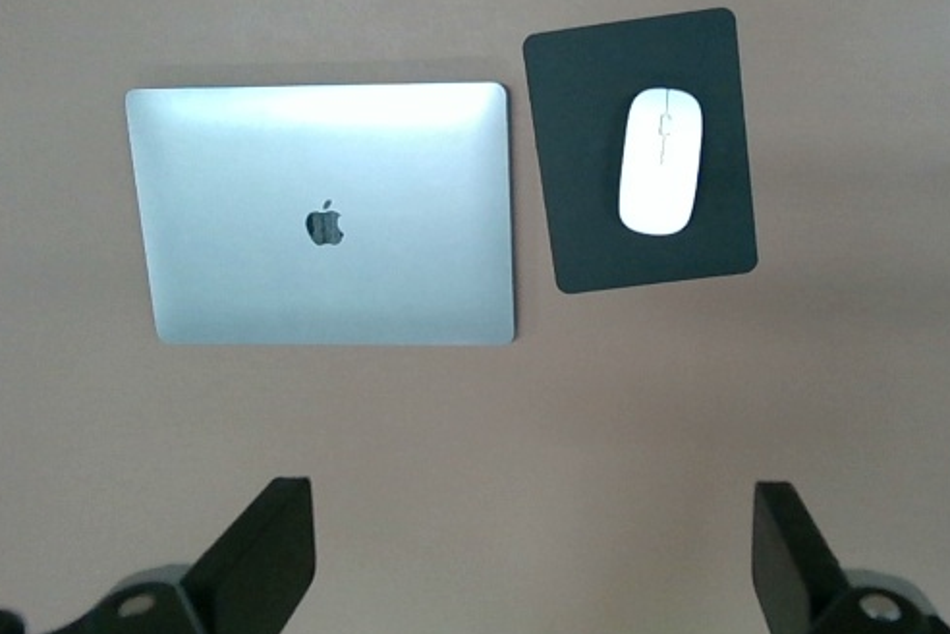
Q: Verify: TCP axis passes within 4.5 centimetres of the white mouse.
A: nope
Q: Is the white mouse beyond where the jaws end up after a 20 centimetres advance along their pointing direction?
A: yep
